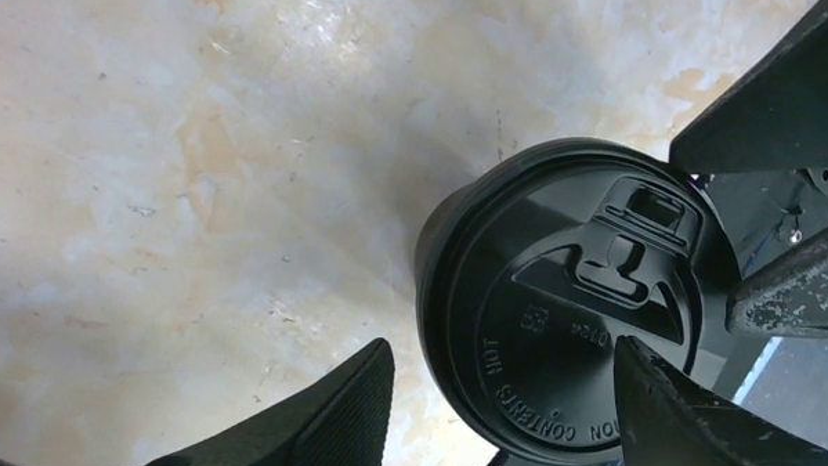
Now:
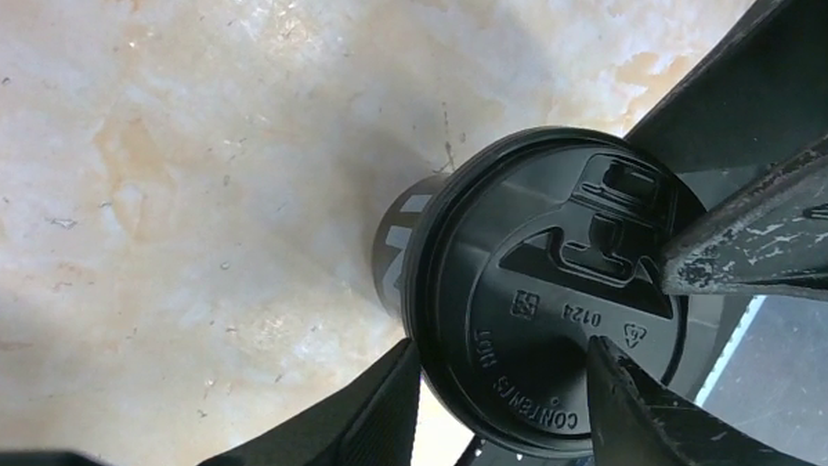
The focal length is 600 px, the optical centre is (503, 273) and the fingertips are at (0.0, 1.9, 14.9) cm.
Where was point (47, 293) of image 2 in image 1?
[125, 277]
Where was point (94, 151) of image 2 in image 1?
[176, 145]
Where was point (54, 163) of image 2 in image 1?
[139, 155]
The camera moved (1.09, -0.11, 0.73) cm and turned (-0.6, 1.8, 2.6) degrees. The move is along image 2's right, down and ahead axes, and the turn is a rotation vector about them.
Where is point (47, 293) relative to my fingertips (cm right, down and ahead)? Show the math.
In image 1: (125, 277)
Lens distortion: small
With the camera's turn undone = (125, 277) rotated by (0.6, -1.8, -2.6) degrees = (99, 289)
Shift in x = 99 − 47 = 52 px
Pixels from centre = 99 − 503 = -404 px
Depth = (focal length × move right − pixels from centre × move ahead) ÷ shift = (600 × 1.09 − (-404) × 0.73) ÷ 52 = (654 − (-294.92)) ÷ 52 = 948.92 ÷ 52 = 18.2 cm
Right of the camera ≈ -14.0 cm
Down from the camera ≈ 0.6 cm
From the fingertips = (right, down, depth) − fingertips = (-14.0, 0.6, 18.2) − (0.0, 1.9, 14.9) = (-14.0, -1.3, 3.3) cm
Would the fingertips close on that exact spot? no
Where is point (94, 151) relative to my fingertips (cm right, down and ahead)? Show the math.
In image 1: (176, 145)
Lens distortion: small
With the camera's turn undone = (176, 145) rotated by (0.6, -1.8, -2.6) degrees = (145, 152)
Shift in x = 145 − 94 = 51 px
Pixels from centre = 145 − 503 = -358 px
Depth = (focal length × move right − pixels from centre × move ahead) ÷ shift = (600 × 1.09 − (-358) × 0.73) ÷ 51 = (654 − (-261.34)) ÷ 51 = 915.34 ÷ 51 = 17.9 cm
Right of the camera ≈ -12.4 cm
Down from the camera ≈ -3.7 cm
From the fingertips = (right, down, depth) − fingertips = (-12.4, -3.7, 17.9) − (0.0, 1.9, 14.9) = (-12.4, -5.6, 3.0) cm
Would the fingertips close on that exact spot? no
